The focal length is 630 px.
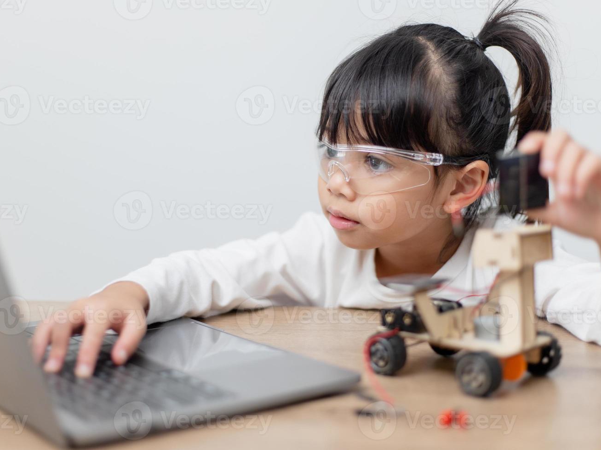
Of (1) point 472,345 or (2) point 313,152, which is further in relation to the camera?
(2) point 313,152

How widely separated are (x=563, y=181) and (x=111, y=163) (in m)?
1.67

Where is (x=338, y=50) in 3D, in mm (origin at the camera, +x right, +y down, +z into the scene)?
(108, -501, 1802)

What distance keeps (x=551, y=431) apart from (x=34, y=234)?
1934mm

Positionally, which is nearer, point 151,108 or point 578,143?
point 578,143

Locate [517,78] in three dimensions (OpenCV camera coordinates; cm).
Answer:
(46, -31, 134)

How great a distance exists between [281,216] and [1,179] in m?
0.97

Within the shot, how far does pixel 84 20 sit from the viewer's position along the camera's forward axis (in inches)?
77.7

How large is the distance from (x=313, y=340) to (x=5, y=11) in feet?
5.61

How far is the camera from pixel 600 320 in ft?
2.82

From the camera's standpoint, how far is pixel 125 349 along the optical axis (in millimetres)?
721

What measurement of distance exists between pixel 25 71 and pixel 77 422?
179 cm

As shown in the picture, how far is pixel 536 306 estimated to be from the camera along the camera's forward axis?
1.05m

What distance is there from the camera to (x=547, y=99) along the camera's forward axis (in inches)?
47.5

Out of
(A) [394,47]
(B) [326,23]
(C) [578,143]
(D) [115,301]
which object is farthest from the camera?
(B) [326,23]

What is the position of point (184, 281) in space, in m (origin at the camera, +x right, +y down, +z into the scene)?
(-0.19, 0.09, 1.02)

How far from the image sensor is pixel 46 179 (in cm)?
207

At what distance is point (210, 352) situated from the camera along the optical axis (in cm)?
76

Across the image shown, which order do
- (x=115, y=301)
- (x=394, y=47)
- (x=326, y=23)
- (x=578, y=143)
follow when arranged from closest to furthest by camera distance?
(x=578, y=143)
(x=115, y=301)
(x=394, y=47)
(x=326, y=23)

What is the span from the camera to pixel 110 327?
2.63 feet

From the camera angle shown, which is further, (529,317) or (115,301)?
(115,301)

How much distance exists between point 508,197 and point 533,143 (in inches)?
2.4

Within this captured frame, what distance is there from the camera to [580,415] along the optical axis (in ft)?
1.99
